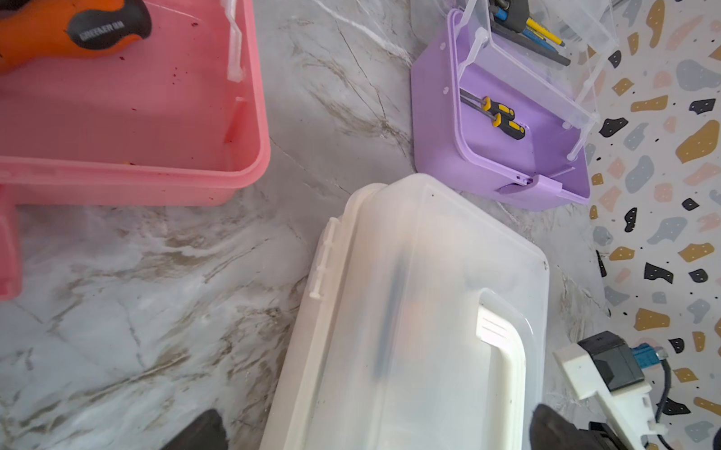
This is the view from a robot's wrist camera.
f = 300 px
The estimated depth of point (113, 288) from the camera is 0.192 meters.
The straight-line distance between point (22, 73) and point (713, 273) is 0.827 meters.
In this photo, of point (495, 378) and point (141, 286), the one closer to the camera is point (495, 378).
Between point (299, 114) and point (602, 268), the lens is nearest to point (299, 114).
